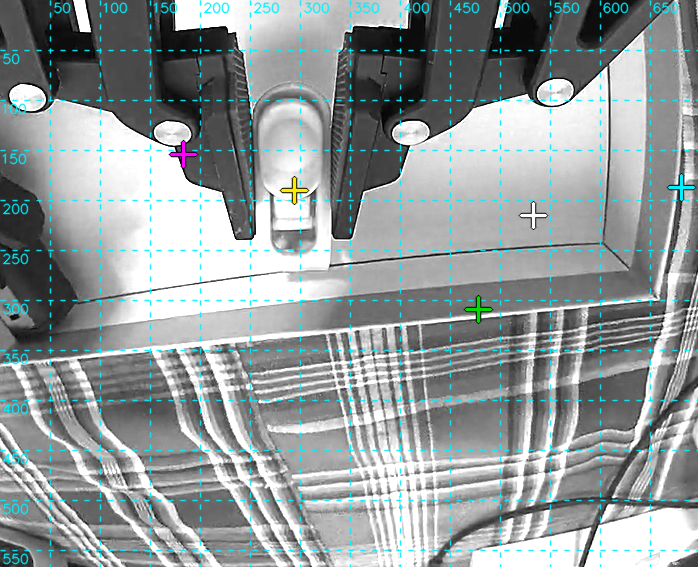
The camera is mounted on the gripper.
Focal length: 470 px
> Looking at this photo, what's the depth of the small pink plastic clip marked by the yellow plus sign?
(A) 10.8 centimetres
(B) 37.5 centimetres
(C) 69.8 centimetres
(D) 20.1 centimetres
A
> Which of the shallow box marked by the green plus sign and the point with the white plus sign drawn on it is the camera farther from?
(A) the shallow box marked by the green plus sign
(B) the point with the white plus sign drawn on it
B
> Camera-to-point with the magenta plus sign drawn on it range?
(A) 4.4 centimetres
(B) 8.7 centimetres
B
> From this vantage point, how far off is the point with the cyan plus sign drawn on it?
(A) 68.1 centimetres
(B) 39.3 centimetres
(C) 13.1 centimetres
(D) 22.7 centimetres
C
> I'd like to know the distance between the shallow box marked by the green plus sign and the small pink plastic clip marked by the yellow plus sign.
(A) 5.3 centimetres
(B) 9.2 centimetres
A
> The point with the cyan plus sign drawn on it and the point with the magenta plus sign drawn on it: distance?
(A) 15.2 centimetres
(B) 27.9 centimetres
A
